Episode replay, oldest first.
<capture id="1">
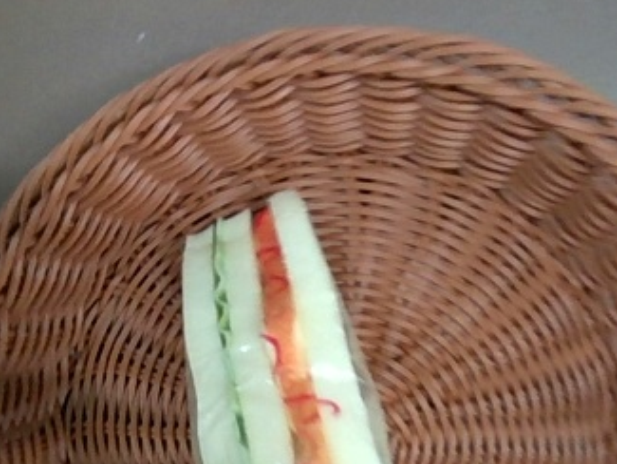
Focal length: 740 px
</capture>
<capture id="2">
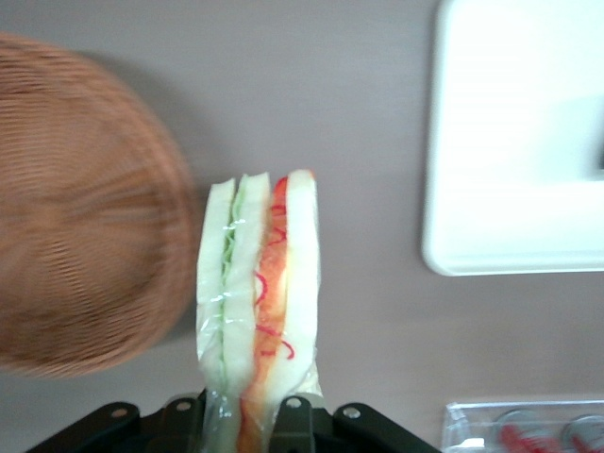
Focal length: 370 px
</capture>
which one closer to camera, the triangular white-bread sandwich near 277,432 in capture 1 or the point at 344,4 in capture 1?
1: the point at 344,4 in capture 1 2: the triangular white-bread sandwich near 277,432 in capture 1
2

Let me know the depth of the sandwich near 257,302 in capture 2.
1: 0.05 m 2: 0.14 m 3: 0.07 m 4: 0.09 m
2

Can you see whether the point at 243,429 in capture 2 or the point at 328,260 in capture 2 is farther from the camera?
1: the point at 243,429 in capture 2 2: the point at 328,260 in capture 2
2

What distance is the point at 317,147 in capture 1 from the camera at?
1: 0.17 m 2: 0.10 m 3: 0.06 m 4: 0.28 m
4

